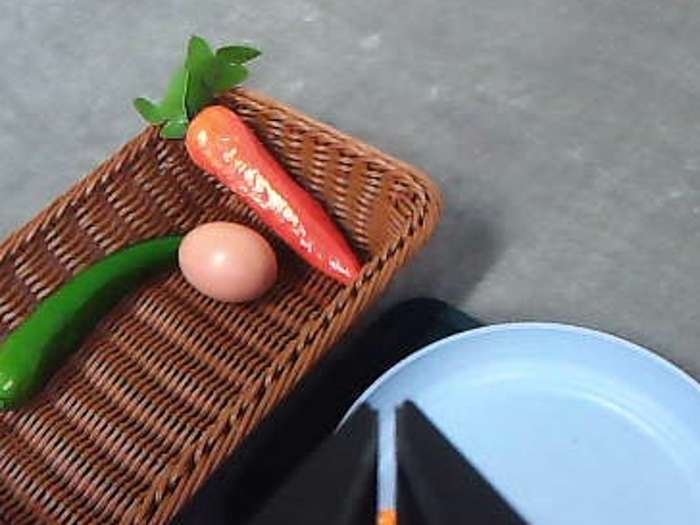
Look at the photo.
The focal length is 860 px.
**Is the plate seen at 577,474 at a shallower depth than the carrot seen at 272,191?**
yes

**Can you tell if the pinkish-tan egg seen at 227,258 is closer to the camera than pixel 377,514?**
no

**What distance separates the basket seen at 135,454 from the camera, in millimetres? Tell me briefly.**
Relative to the camera, the basket seen at 135,454 sits at a depth of 450 mm.

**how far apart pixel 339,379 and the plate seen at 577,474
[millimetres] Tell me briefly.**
The real-world distance between pixel 339,379 and the plate seen at 577,474 is approximately 129 mm.

